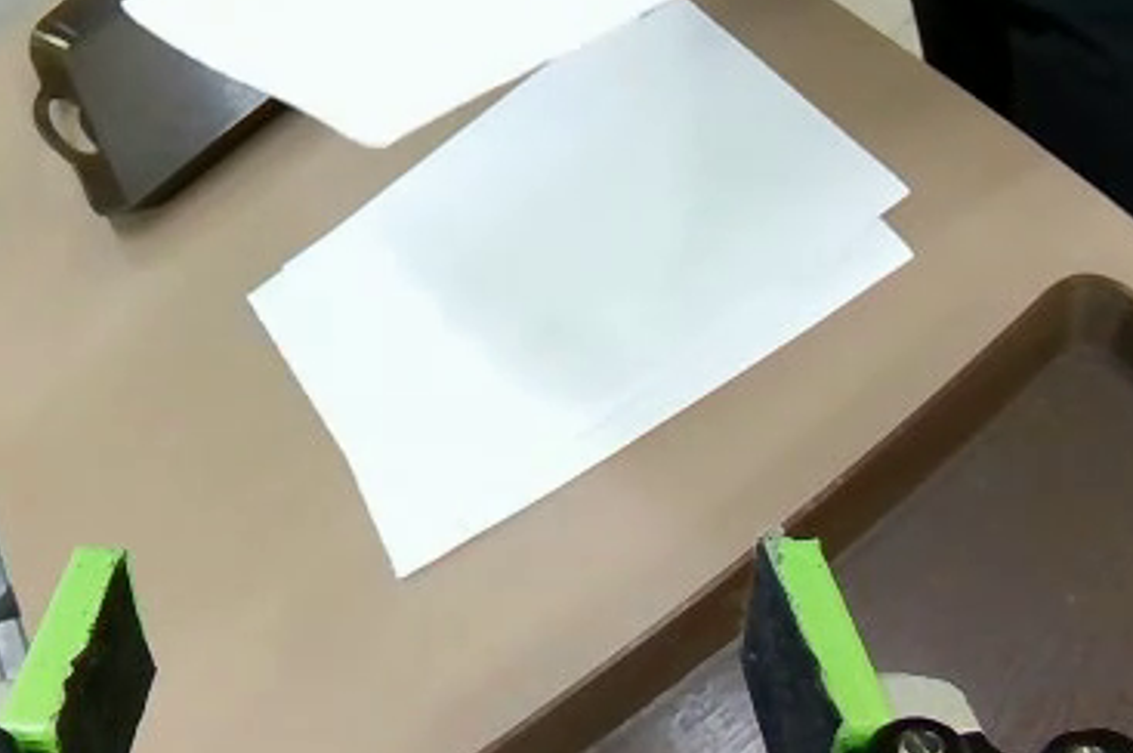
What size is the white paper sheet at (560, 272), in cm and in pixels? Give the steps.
True span ≈ 31.5 cm
Opposite edges: (324, 423), (814, 112)
Span in the image = √((814 - 324)² + (423 - 112)²) = 580 px
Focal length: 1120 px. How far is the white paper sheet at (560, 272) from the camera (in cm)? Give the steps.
Depth = focal length × true span / span in the image = 1120 × 31.5 / 580 = 60.8 cm
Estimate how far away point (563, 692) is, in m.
0.433
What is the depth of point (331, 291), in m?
0.649
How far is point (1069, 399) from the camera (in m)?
0.434
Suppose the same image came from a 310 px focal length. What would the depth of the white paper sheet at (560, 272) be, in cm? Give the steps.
Depth = focal length × true span / span in the image = 310 × 31.5 / 580 = 16.8 cm
